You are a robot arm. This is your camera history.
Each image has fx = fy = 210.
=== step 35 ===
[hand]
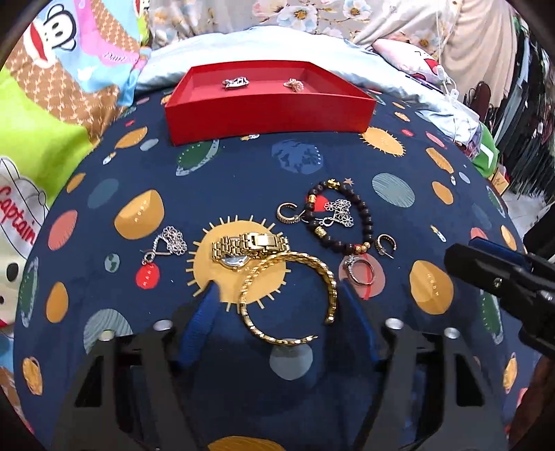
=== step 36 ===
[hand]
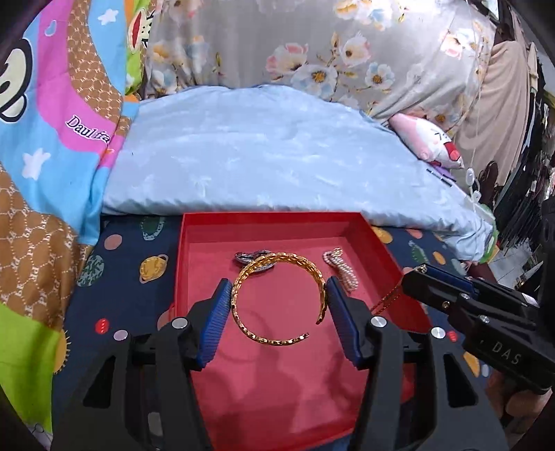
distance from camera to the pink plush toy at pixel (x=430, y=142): 74.9 cm
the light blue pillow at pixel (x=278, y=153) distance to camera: 41.4 cm
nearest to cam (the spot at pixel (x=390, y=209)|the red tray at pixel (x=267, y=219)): The red tray at pixel (x=267, y=219)
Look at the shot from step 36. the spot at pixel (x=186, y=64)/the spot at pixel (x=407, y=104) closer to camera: The spot at pixel (x=186, y=64)
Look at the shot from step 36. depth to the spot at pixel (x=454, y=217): 42.5 cm
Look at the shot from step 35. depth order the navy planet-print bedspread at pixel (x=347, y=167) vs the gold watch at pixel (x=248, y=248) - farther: The navy planet-print bedspread
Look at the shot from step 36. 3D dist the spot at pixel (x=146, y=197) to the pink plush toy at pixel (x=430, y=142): 107.6 cm
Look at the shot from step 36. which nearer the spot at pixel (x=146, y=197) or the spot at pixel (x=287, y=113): The spot at pixel (x=146, y=197)
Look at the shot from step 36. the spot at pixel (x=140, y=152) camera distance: 31.4 cm
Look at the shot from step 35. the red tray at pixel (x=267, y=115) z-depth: 20.2 cm
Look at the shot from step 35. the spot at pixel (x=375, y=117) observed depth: 29.5 cm
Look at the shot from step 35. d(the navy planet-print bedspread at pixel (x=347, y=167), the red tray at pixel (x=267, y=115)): 9.8 cm
